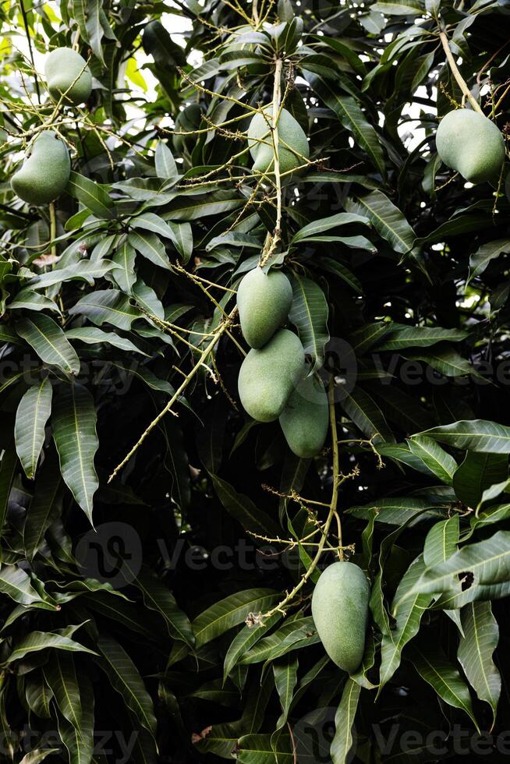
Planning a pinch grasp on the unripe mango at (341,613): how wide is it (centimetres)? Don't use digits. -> Six centimetres
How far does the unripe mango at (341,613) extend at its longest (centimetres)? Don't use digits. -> Eleven centimetres
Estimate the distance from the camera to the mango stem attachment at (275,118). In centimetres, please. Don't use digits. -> One hundred twenty-four centimetres
